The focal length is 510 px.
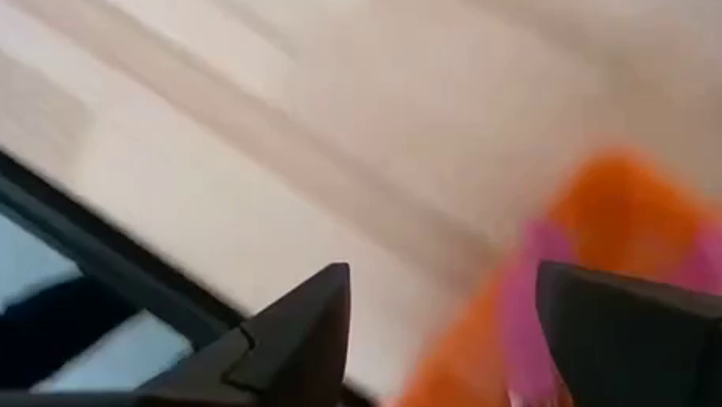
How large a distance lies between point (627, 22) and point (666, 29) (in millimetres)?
13

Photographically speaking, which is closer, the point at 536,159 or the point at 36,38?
the point at 536,159

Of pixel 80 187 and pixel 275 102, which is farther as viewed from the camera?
pixel 80 187

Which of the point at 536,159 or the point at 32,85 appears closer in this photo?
the point at 536,159

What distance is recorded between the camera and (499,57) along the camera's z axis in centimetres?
18.5

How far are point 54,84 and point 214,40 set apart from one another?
0.286 ft

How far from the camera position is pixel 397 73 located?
198 millimetres

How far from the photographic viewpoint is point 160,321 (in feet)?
0.854

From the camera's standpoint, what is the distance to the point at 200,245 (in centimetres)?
24.5

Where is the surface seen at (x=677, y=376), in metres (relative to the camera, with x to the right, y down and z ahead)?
(0.039, 0.021, 0.060)

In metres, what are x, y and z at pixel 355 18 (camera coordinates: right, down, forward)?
(-0.002, -0.072, 0.197)

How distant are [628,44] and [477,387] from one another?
0.147 m

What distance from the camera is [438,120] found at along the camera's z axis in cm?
19.7

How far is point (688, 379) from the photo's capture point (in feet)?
0.190

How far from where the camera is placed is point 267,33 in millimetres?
209

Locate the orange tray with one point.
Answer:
[435, 406]

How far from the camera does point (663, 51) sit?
0.168 metres

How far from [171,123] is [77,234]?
0.079m
